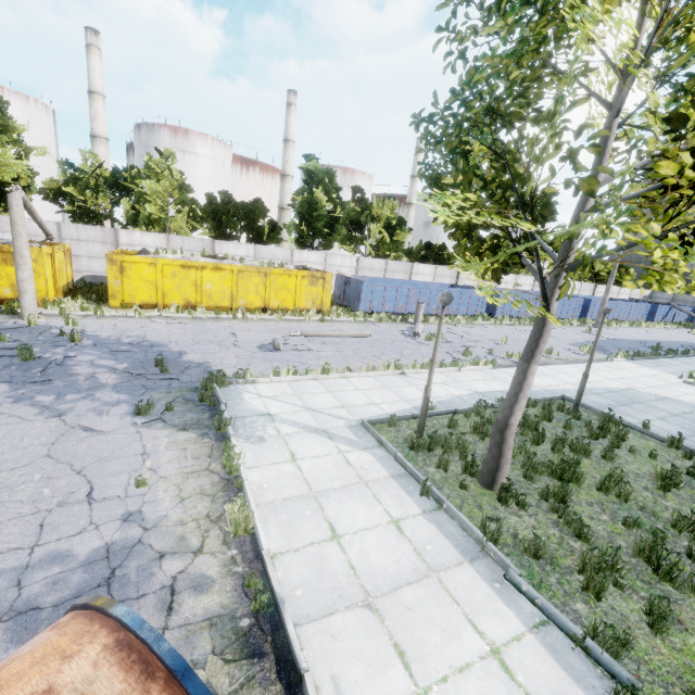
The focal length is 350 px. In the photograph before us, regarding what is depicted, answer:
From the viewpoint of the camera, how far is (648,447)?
359 inches

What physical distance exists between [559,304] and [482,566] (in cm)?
3387

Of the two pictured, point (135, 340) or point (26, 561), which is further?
point (135, 340)

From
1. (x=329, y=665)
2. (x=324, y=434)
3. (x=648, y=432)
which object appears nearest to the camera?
(x=329, y=665)

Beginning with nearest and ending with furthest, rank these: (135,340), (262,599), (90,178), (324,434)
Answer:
1. (262,599)
2. (324,434)
3. (135,340)
4. (90,178)

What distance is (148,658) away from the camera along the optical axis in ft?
5.41

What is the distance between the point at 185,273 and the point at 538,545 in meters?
18.4

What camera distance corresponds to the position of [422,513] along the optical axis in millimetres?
5785

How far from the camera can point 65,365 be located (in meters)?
9.88

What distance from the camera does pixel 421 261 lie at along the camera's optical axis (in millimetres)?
36969

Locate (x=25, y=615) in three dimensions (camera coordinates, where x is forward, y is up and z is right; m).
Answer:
(3.63, -2.80, -3.36)

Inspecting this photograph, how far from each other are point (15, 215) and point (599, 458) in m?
20.0

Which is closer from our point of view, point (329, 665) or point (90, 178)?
point (329, 665)

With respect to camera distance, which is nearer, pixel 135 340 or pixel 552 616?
pixel 552 616

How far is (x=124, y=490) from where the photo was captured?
5.50 metres

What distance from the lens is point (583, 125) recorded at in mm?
3979

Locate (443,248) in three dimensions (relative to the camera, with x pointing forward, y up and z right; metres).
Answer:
(38.25, 10.94, 10.58)

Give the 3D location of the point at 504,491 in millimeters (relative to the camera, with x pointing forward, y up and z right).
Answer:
(6184, -2560, 2792)

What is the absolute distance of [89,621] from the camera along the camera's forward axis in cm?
185

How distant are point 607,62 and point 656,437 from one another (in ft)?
31.7

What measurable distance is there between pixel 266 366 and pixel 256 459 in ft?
17.6

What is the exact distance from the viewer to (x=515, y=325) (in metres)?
27.1

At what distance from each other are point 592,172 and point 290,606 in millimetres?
7211
